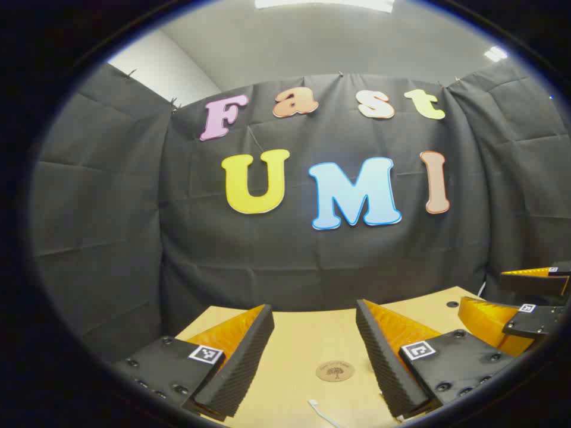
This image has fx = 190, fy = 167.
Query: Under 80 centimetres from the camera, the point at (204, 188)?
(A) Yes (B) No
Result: A
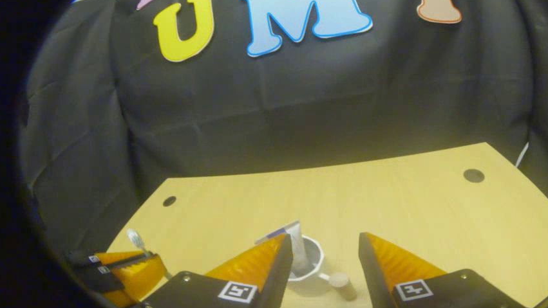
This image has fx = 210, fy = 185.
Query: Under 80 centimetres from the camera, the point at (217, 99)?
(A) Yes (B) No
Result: A
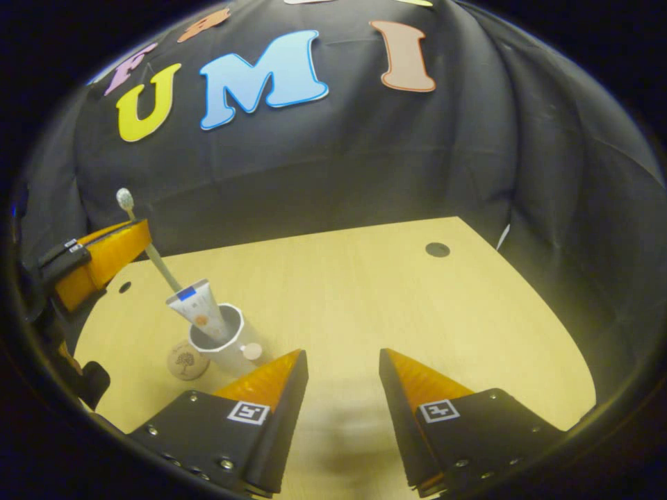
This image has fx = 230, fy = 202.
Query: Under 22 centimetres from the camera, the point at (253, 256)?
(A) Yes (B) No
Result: B
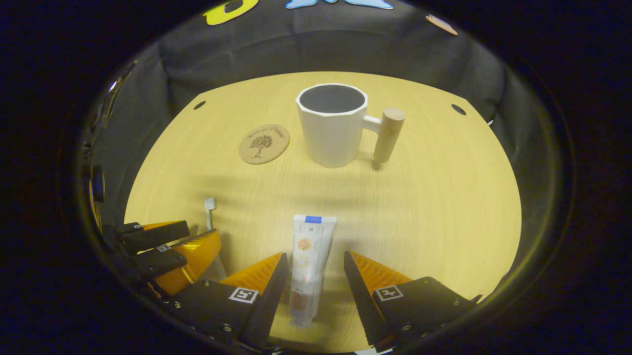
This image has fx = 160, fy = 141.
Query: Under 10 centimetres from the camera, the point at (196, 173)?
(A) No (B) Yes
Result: A
